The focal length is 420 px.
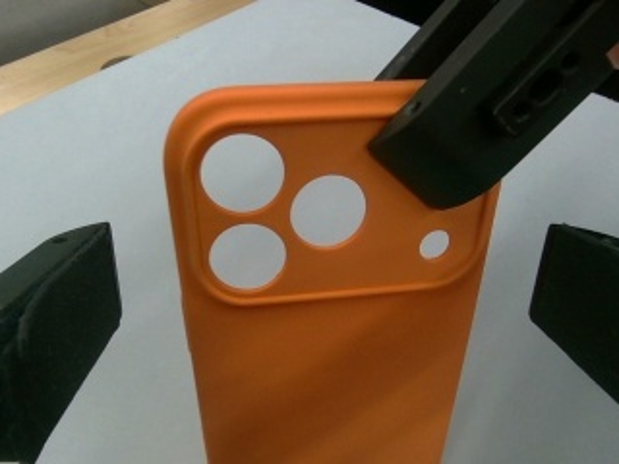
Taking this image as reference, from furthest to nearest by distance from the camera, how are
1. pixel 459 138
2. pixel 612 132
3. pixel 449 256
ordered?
1. pixel 612 132
2. pixel 449 256
3. pixel 459 138

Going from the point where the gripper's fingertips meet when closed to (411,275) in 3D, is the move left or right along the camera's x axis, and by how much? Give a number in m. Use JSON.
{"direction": "right", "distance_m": 0.021}

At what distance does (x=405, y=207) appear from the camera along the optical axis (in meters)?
0.084

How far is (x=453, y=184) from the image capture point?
0.075 meters

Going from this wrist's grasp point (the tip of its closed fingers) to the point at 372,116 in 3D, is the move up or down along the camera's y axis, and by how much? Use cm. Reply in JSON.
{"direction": "up", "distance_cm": 2.4}

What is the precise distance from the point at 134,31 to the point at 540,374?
468mm

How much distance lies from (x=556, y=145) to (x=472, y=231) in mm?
292

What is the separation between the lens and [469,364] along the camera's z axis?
0.717ft

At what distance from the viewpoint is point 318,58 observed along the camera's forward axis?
39.2cm

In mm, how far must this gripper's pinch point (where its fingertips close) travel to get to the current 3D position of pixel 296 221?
155

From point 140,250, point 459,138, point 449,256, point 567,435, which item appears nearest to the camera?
point 459,138

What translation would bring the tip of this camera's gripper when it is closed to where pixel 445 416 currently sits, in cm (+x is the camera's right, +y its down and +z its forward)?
(3.8, 5.3, 1.5)

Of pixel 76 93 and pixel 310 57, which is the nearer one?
pixel 76 93

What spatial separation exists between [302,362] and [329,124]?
51mm

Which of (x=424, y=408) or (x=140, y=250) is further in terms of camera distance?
(x=140, y=250)

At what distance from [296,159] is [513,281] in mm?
212

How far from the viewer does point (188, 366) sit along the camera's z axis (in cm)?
20.0

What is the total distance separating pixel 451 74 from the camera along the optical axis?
0.218 ft

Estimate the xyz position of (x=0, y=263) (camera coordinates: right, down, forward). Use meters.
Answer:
(-0.173, 0.018, 0.222)

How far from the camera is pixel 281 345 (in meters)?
0.098

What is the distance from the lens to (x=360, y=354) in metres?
0.096

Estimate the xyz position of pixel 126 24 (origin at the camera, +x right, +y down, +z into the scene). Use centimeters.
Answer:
(-19.9, -22.6, 44.2)

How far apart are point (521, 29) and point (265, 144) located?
0.256 m

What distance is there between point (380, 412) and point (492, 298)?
165 millimetres

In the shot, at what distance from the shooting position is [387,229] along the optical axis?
8.8 centimetres

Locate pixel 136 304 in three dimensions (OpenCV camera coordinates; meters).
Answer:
(-0.092, 0.039, 0.217)

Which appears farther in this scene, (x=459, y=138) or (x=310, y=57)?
(x=310, y=57)
